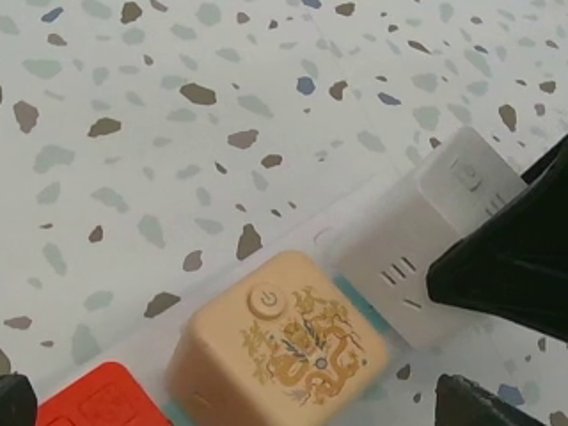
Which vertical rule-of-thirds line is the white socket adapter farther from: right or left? Left
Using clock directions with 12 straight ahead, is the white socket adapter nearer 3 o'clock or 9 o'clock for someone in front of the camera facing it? 9 o'clock
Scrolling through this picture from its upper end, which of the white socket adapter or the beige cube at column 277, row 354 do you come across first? The white socket adapter
